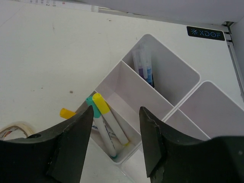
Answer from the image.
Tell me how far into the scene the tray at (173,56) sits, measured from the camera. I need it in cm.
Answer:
Close to 19.4 centimeters.
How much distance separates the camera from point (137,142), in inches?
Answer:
Around 7.7 inches.
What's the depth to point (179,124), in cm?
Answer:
About 20.5 centimeters from the camera.
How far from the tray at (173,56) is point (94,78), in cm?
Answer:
About 17.1 centimeters apart.
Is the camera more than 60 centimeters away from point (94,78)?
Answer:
No.
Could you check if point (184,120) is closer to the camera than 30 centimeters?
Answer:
Yes.
